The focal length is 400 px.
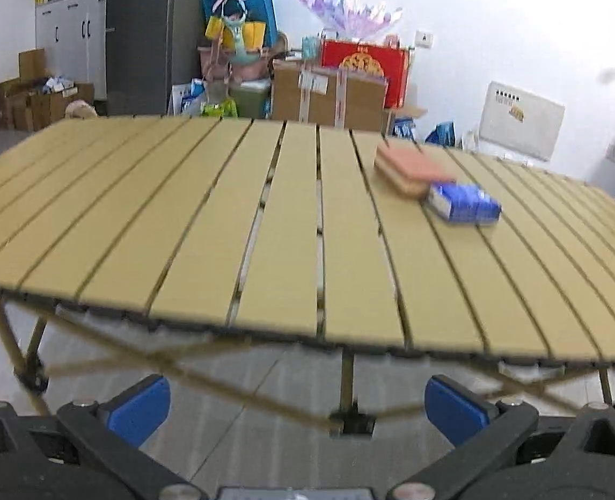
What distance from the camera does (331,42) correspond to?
66.39 inches

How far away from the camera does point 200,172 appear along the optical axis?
1.562 feet

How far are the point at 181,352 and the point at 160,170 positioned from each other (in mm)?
237

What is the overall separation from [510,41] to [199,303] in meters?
2.169

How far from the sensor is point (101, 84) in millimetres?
2456

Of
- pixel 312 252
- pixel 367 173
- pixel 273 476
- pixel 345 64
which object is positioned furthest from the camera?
pixel 345 64

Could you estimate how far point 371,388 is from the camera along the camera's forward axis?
839 mm

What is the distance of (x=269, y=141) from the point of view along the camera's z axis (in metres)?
0.612

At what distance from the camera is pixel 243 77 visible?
2.067 meters

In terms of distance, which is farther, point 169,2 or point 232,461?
point 169,2

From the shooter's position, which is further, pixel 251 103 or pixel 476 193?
pixel 251 103

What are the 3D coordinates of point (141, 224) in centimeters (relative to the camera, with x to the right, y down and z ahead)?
(-15.5, -2.5, 35.3)

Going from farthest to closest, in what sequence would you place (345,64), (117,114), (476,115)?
(117,114) > (476,115) > (345,64)

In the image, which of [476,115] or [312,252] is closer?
[312,252]

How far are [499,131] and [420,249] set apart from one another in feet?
6.360

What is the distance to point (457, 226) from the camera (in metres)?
0.422

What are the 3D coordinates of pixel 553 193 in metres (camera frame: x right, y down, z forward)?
(0.429, -0.106, 0.603)

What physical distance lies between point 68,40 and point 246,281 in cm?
320.9

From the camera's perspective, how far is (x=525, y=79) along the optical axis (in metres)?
1.770

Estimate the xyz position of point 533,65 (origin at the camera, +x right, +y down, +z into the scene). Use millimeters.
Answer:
(1189, -994, 1715)

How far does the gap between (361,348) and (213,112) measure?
1911 millimetres

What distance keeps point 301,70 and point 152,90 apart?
38.13 inches

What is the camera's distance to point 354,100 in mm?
1602
